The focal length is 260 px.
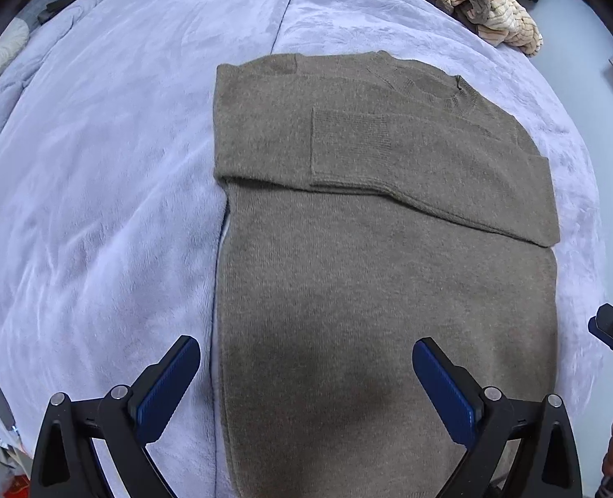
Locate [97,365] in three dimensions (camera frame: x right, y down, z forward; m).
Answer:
(-0.180, 0.097, 0.146)

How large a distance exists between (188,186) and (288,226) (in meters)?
0.091

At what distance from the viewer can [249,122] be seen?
0.209 metres

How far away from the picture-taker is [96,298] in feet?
0.528

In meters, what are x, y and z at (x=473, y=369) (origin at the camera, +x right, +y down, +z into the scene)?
(0.158, 0.111, 0.182)

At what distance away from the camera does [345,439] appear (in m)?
0.166

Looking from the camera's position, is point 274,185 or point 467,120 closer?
point 274,185

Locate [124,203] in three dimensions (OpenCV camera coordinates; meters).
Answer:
(-0.172, -0.046, 0.194)

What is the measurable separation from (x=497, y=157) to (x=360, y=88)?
0.644 ft

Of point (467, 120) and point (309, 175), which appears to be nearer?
point (309, 175)

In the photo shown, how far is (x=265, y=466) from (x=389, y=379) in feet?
0.425

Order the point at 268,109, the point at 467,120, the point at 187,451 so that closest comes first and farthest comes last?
the point at 187,451 < the point at 268,109 < the point at 467,120

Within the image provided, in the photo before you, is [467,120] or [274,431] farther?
[467,120]

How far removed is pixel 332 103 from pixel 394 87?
0.087m

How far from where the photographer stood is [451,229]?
0.711ft

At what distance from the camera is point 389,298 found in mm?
196

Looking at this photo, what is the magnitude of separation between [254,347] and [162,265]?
0.098 meters

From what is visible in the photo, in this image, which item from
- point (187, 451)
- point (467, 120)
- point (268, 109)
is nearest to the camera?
point (187, 451)

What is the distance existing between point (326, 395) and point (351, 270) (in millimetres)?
102

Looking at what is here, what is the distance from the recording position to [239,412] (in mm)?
164

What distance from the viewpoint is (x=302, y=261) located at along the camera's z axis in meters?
0.195

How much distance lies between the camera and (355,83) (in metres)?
0.230

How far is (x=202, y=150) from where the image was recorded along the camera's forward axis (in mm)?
204
